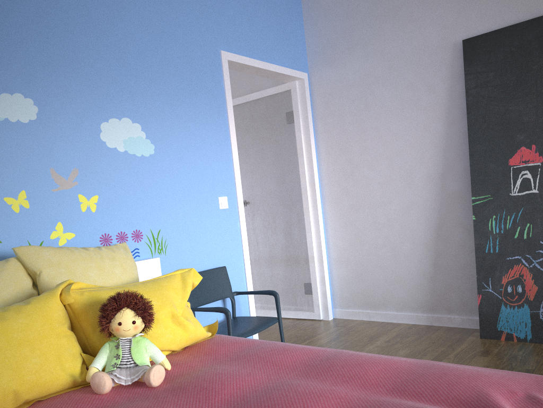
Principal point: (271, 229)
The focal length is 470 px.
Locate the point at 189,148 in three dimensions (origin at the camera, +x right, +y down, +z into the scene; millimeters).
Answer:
(-521, -513, 2964)

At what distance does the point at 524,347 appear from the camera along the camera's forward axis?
287 cm

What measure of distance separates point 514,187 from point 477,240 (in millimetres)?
411

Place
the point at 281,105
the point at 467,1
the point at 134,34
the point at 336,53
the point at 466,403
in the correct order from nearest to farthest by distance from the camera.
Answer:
the point at 466,403 < the point at 134,34 < the point at 467,1 < the point at 336,53 < the point at 281,105

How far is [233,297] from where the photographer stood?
3.07m

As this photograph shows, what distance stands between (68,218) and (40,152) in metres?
0.34

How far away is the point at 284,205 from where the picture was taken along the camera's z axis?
420 cm

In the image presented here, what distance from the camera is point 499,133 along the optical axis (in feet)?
10.0

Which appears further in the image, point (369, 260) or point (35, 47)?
point (369, 260)

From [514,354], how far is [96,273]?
2381 millimetres

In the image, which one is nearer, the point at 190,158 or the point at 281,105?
the point at 190,158

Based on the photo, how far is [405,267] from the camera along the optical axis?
12.0 feet

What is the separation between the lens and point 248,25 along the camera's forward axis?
11.4 ft

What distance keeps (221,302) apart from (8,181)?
1473 mm

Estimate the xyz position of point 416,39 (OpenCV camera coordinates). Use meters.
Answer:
(1.06, -1.39, 3.43)

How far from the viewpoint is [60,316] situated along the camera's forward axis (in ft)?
5.42

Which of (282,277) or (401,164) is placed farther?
(282,277)

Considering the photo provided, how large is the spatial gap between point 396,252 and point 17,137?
2715mm

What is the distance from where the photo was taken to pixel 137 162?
2666mm

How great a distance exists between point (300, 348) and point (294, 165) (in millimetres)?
2512

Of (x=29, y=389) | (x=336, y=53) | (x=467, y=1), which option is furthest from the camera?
(x=336, y=53)

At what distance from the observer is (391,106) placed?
11.8ft

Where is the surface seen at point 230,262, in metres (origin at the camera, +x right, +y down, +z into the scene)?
(-0.28, 0.22, 3.19)
